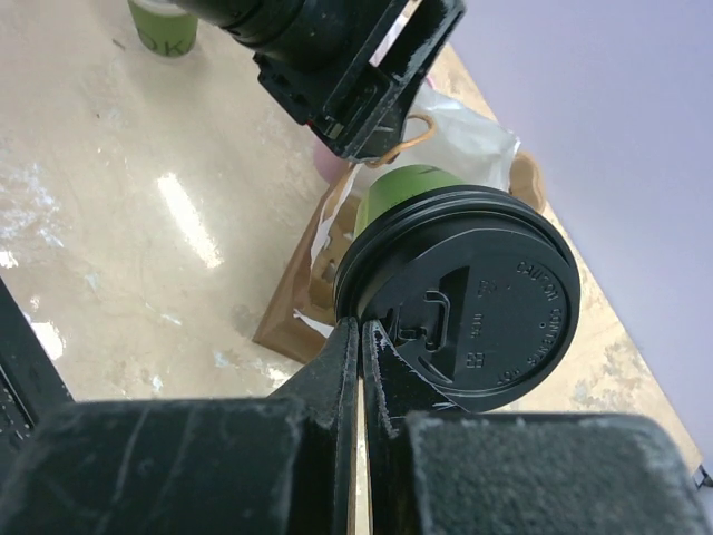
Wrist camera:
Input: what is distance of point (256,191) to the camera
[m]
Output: around 0.555 m
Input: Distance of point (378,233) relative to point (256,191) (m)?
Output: around 0.448 m
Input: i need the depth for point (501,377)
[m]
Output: around 0.155 m
